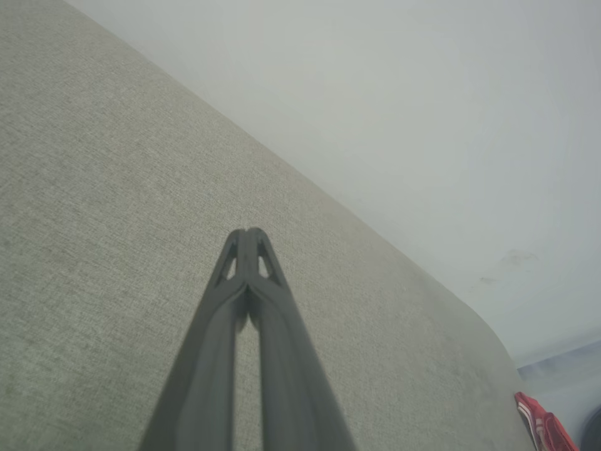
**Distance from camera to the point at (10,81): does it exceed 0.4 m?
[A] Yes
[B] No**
[B]

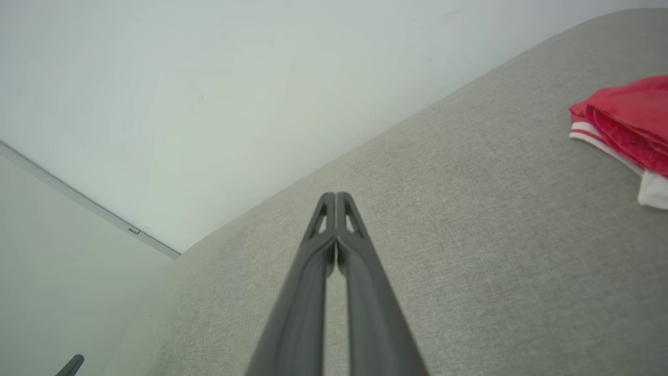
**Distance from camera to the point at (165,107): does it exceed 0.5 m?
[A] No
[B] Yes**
[B]

